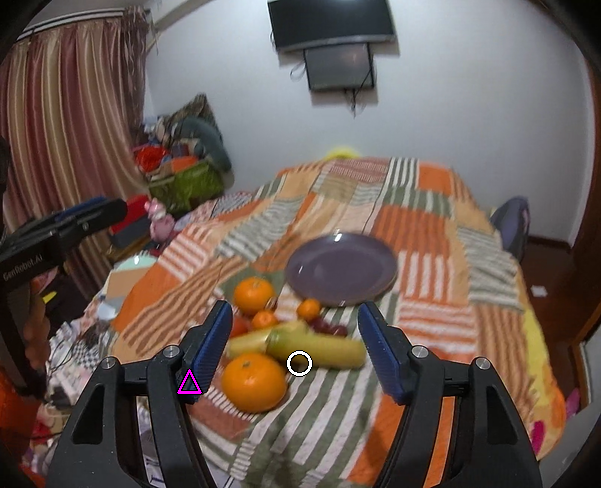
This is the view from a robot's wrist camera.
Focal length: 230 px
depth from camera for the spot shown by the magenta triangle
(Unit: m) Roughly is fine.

0.06 metres.

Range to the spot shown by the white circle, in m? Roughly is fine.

0.25 metres.

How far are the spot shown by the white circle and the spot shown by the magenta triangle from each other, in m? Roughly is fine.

0.21 metres.

